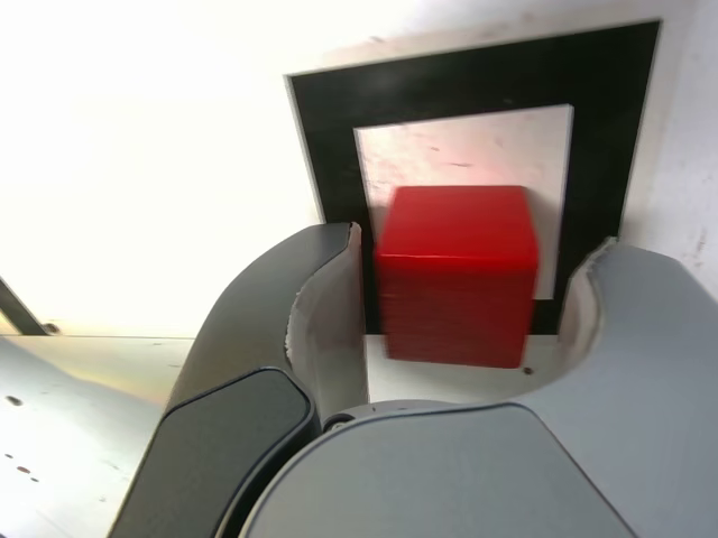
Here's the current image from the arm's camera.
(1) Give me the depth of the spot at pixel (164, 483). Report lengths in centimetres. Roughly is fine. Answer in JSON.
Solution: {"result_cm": 6}
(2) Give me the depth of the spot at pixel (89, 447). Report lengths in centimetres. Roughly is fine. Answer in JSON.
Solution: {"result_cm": 31}
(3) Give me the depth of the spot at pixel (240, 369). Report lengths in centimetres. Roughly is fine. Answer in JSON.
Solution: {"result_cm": 8}
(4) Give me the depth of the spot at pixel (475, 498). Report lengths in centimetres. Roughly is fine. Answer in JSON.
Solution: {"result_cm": 5}
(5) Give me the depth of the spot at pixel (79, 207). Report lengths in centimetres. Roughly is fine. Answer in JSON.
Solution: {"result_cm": 17}
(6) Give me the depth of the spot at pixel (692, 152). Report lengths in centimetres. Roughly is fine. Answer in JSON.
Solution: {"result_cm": 12}
